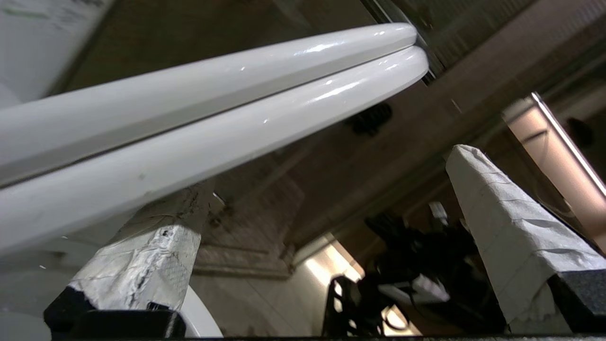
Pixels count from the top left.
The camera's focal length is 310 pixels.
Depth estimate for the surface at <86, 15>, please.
68 cm.
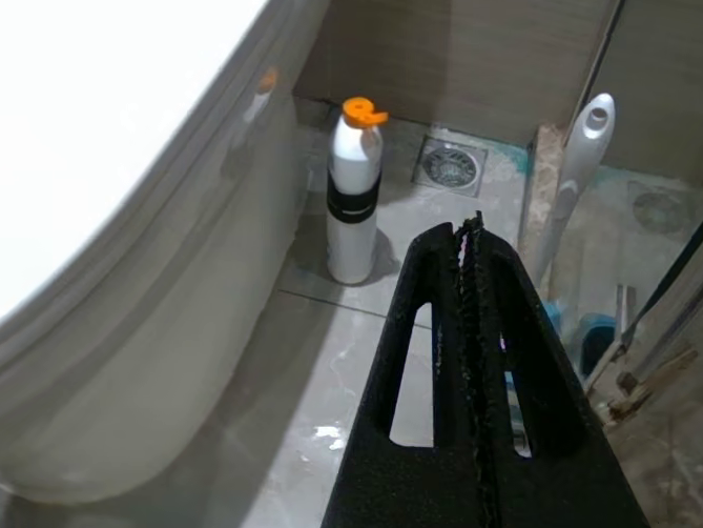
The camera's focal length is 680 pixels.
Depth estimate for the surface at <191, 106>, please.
41 cm.
